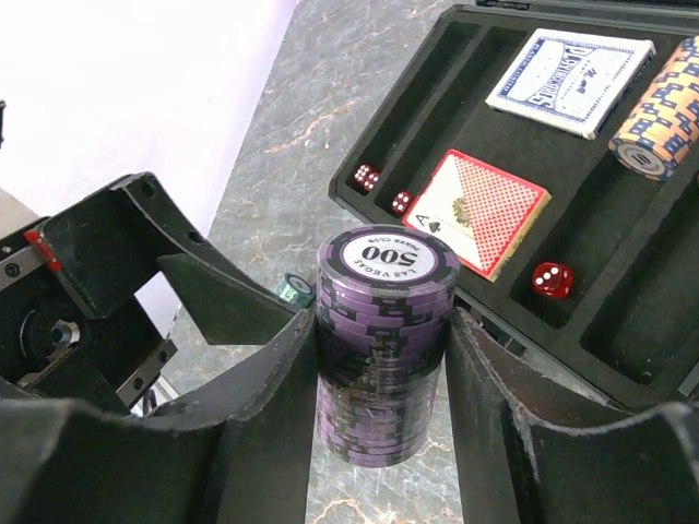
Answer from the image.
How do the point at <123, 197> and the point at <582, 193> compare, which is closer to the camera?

point at <123, 197>

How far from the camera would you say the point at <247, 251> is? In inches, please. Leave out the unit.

25.9

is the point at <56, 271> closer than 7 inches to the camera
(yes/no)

No

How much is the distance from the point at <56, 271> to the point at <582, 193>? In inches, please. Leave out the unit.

11.0

